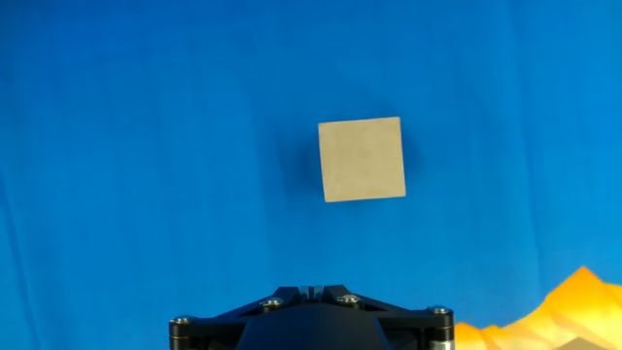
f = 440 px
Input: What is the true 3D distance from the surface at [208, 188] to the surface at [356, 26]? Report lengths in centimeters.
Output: 18.4 cm
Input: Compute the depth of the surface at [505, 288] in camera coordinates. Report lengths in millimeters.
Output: 379 mm
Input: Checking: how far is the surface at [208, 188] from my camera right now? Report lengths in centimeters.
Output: 38.3 cm
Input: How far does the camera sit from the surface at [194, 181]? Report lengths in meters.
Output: 0.382 m
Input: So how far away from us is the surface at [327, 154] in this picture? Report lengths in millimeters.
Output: 316 mm
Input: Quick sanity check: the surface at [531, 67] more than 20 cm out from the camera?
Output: yes
